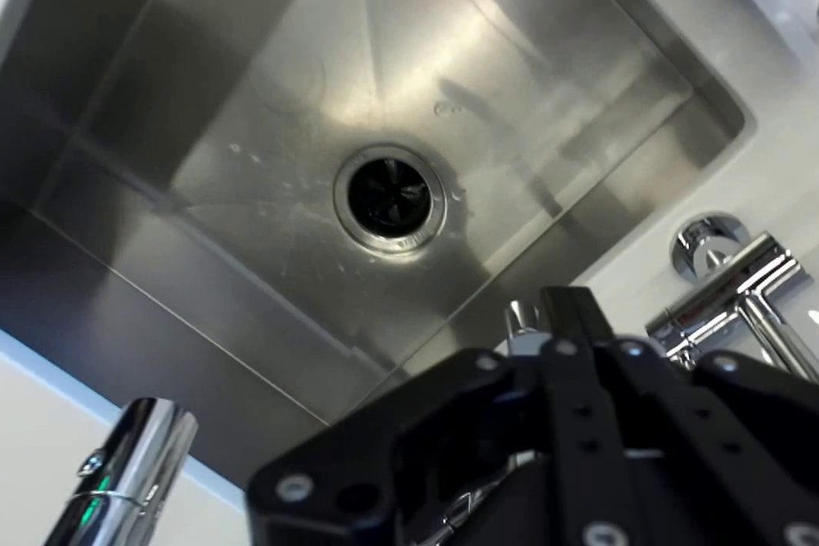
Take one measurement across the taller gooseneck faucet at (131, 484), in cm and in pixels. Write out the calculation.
Actual size ≈ 3.0 cm
Edges: (84, 462), (165, 500)
Size in pixels = √((165 − 84)² + (500 − 462)²) = 89 px
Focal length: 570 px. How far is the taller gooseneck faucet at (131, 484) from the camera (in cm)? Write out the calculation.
Distance from the camera = focal length × actual size ÷ size in pixels = 570 × 3.0 ÷ 89 = 19.2 cm
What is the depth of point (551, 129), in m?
0.545
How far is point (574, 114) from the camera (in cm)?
53.6
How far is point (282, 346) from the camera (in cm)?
68.5
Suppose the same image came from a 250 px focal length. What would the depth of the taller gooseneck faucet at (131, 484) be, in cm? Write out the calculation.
Distance from the camera = focal length × actual size ÷ size in pixels = 250 × 3.0 ÷ 89 = 8.4 cm
